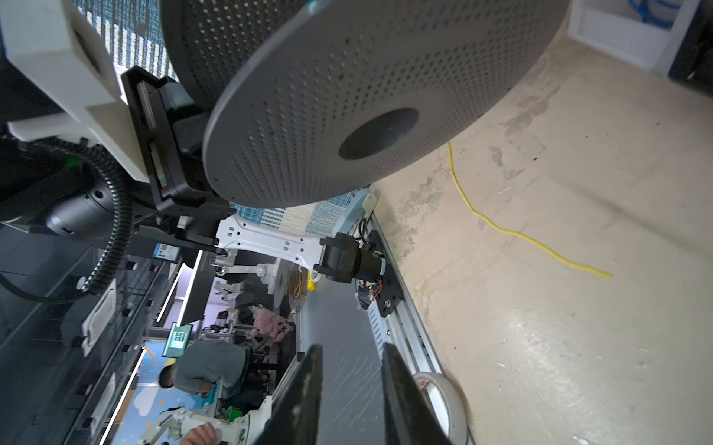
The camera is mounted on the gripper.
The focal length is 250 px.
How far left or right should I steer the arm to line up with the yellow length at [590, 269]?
0.23 metres right
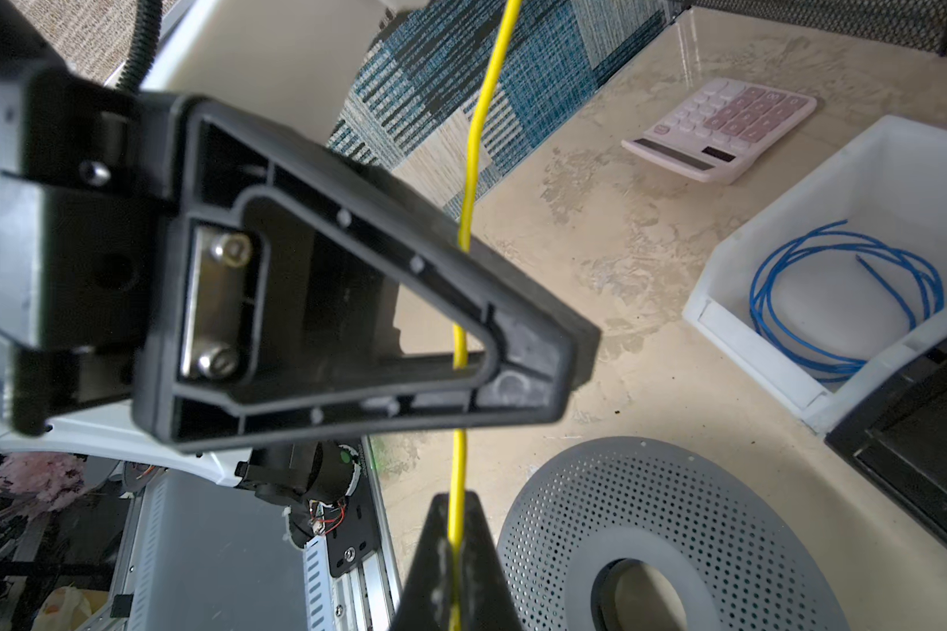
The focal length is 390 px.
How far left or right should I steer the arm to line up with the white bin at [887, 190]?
0.33 metres right
